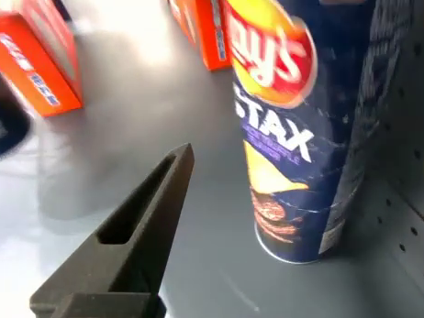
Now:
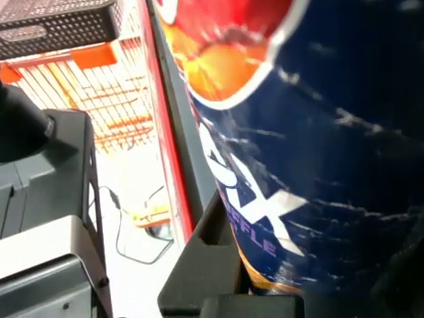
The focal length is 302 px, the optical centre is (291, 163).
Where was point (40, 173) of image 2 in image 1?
out of view
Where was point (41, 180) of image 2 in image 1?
out of view
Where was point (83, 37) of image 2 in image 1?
out of view
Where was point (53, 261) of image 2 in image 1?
out of view
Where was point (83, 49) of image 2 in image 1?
out of view
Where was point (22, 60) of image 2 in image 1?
out of view
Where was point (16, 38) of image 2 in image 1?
out of view
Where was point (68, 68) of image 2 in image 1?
out of view
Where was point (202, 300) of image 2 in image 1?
on the gripper
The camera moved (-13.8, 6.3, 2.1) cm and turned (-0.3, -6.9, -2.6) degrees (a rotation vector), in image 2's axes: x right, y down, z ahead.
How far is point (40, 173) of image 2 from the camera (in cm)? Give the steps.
Match in image 1: out of view, so can't triangulate
Depth by eye ≈ 37.1 cm
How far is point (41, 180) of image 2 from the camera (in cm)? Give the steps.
Match in image 1: out of view, so can't triangulate
Depth by eye ≈ 36.6 cm
